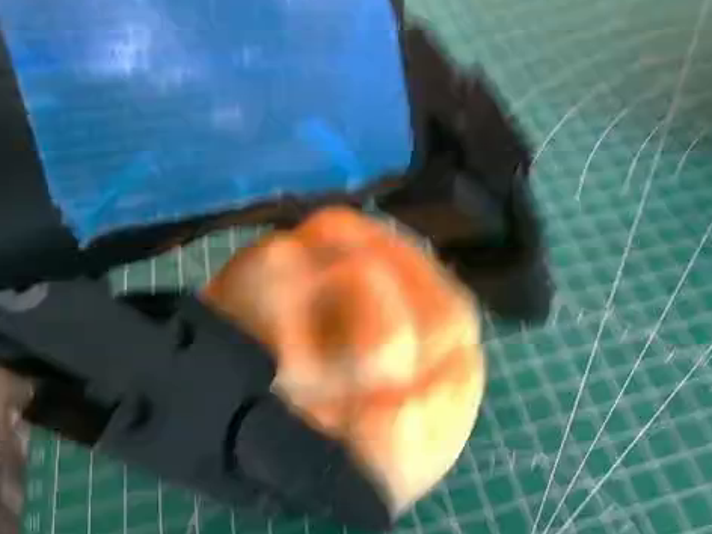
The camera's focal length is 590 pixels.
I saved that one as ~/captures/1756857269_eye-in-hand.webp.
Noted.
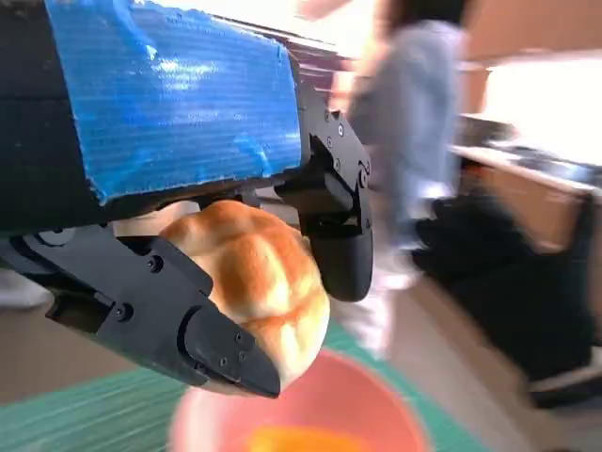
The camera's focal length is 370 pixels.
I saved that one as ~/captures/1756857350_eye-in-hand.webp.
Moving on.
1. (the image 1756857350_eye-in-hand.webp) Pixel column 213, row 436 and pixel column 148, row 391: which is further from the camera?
Pixel column 148, row 391
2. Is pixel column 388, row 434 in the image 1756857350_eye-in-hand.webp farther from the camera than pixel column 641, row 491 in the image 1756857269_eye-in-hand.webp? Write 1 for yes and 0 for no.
1
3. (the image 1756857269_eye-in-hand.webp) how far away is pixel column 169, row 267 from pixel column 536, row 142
Approx. 14.9 centimeters
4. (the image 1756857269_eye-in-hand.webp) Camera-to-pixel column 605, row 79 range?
Approx. 25.4 centimeters
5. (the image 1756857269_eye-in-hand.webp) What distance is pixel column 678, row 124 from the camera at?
Approx. 23.3 centimeters
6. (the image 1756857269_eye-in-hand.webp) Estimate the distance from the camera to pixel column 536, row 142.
Approx. 23.5 centimeters
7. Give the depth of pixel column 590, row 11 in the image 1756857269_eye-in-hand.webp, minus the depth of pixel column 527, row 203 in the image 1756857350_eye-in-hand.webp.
-176.9 centimeters
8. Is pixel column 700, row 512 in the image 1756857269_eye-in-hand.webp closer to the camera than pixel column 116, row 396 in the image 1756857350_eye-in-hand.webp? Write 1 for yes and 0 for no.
1
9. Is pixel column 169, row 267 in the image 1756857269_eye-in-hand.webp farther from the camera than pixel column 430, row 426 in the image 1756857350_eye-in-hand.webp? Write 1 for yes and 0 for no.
0
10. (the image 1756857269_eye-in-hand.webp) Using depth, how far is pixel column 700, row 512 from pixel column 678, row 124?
Approx. 15.5 centimeters
